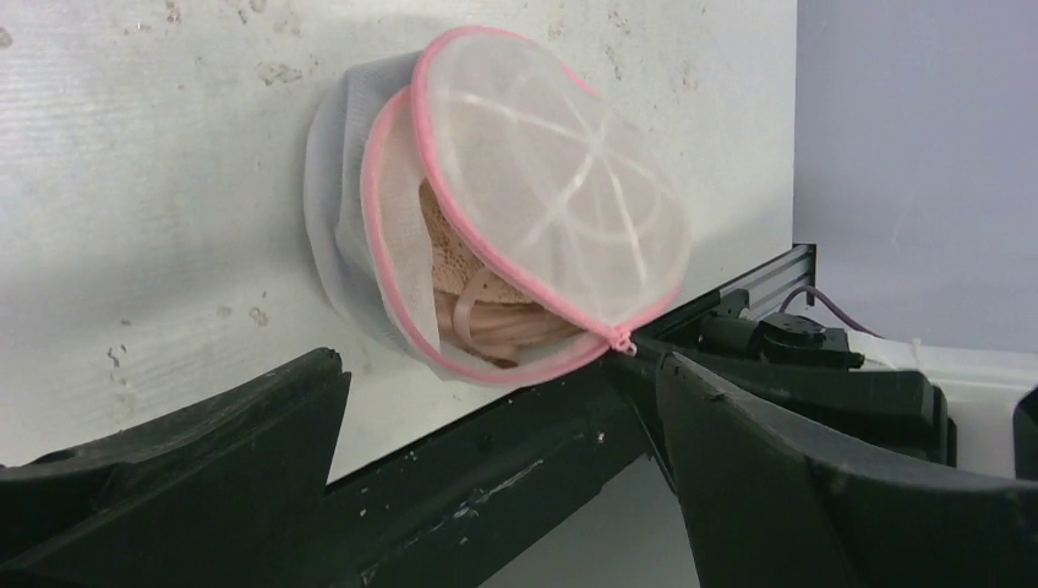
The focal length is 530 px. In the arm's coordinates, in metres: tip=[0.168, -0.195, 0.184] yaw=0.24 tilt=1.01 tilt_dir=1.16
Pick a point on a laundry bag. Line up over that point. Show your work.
Laundry bag: pixel (498, 227)
Spot straight below the gripper: (275, 295)
Error right in the picture ≈ 0.040 m
Error up in the picture ≈ 0.037 m
Picture right, in the arm's axes = (cos(yaw), sin(yaw)) = (cos(0.24), sin(0.24)) = (0.971, 0.238)
Picture up, in the arm's axes = (-sin(yaw), cos(yaw)) = (-0.238, 0.971)
Move = error right * picture right + error up * picture up = 0.040 * (0.971, 0.238) + 0.037 * (-0.238, 0.971) = (0.030, 0.045) m
Goal = tip + move = (0.168, -0.195) + (0.030, 0.045) = (0.198, -0.150) m
Length of the move = sqrt(0.030^2 + 0.045^2) = 0.054 m
Lined up before the move (within 0.02 m)? 0.054 >= 0.02, so no
